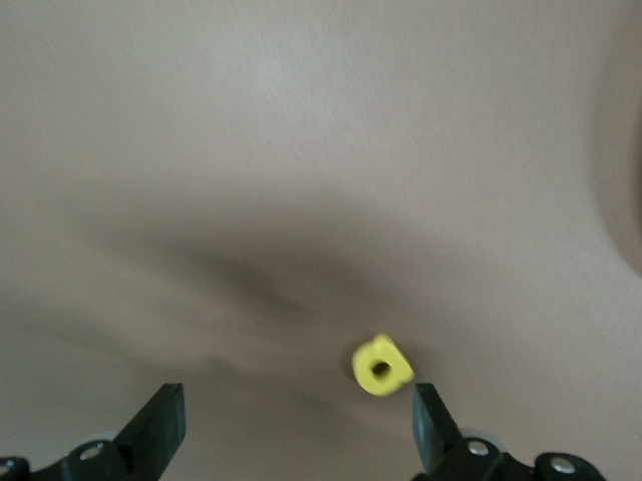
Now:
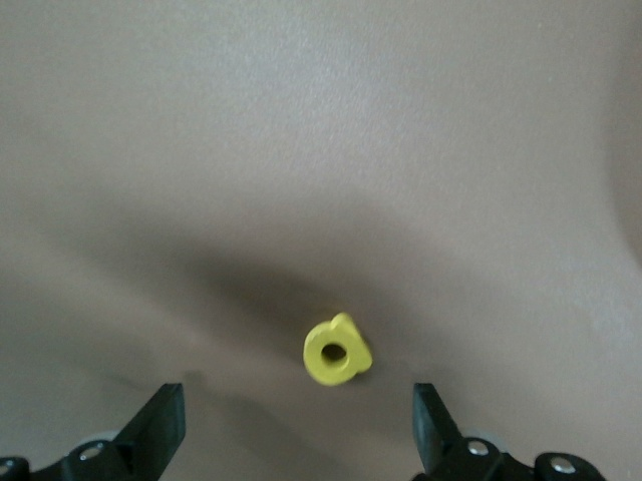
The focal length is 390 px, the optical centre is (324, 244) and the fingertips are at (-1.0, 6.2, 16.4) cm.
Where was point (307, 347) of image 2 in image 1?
[357, 365]
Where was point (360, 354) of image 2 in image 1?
[402, 367]
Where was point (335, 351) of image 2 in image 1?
[381, 366]
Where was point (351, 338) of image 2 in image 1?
[393, 354]
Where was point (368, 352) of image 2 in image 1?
[409, 363]
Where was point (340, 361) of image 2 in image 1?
[385, 374]
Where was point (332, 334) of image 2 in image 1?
[377, 353]
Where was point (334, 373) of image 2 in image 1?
[382, 385]
